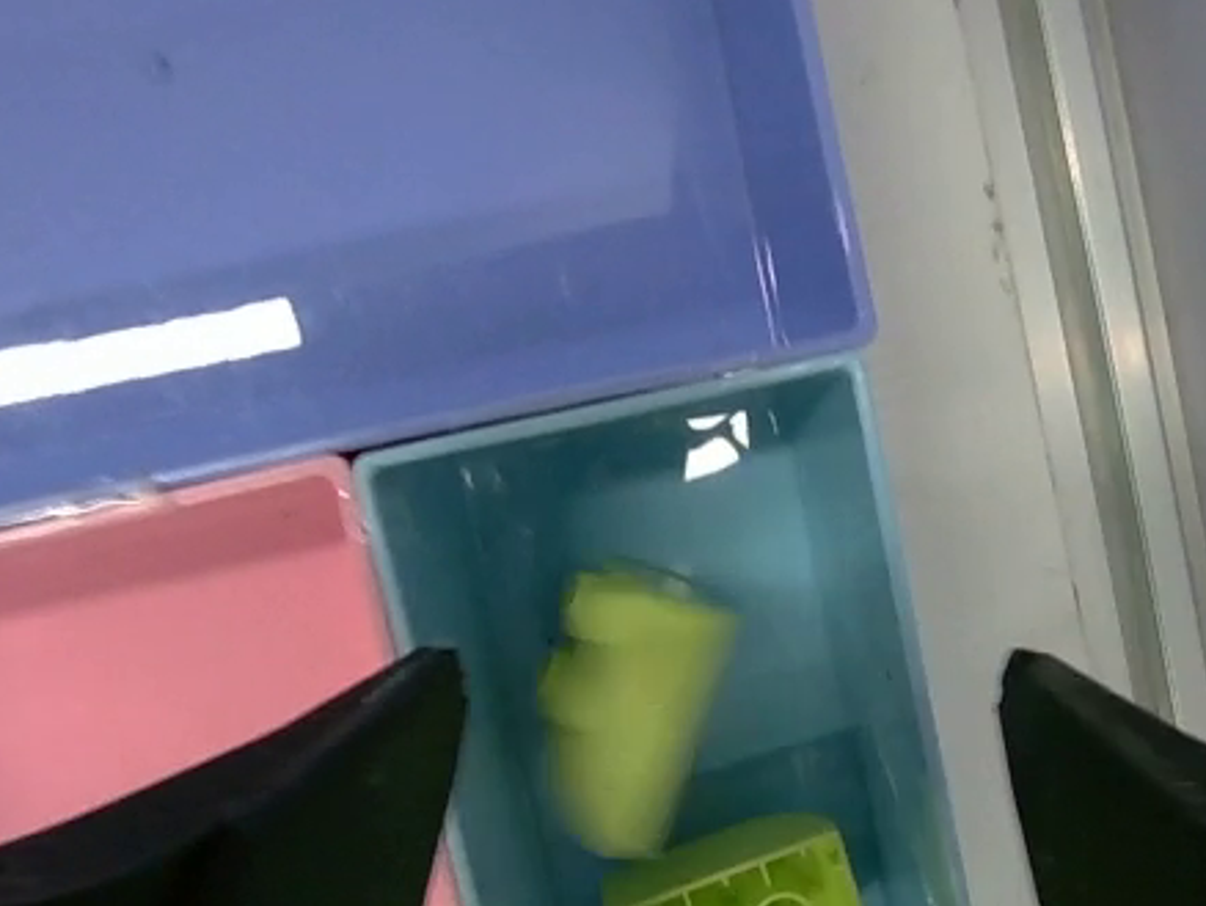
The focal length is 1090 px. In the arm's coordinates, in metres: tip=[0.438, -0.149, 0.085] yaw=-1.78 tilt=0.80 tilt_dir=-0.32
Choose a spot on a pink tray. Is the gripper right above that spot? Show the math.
Pink tray: at (59, 665)
Going straight down, the gripper lands at: (703, 629)
Error right in the picture: about -0.124 m
Error up in the picture: about -0.011 m
Picture right, in the arm's axes = (cos(yaw), sin(yaw)) = (cos(-1.78), sin(-1.78)) = (-0.208, -0.978)
Picture up, in the arm's axes = (-sin(yaw), cos(yaw)) = (0.978, -0.208)
Move = error right * picture right + error up * picture up = -0.124 * (-0.208, -0.978) + (-0.011) * (0.978, -0.208) = (0.015, 0.124) m
Goal = tip + move = (0.438, -0.149) + (0.015, 0.124) = (0.453, -0.025) m
Length of the move = sqrt(0.015^2 + 0.124^2) = 0.125 m
Lined up (within 0.02 m)? 0.125 >= 0.02, so no
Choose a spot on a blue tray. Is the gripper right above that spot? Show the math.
Blue tray: at (254, 161)
Going straight down, the gripper lands at: (703, 629)
Error right in the picture: about -0.084 m
Error up in the picture: about 0.086 m
Picture right, in the arm's axes = (cos(yaw), sin(yaw)) = (cos(-1.78), sin(-1.78)) = (-0.208, -0.978)
Picture up, in the arm's axes = (-sin(yaw), cos(yaw)) = (0.978, -0.208)
Move = error right * picture right + error up * picture up = -0.084 * (-0.208, -0.978) + 0.086 * (0.978, -0.208) = (0.102, 0.064) m
Goal = tip + move = (0.438, -0.149) + (0.102, 0.064) = (0.540, -0.085) m
Length of the move = sqrt(0.102^2 + 0.064^2) = 0.120 m
Lined up (within 0.02 m)? 0.120 >= 0.02, so no
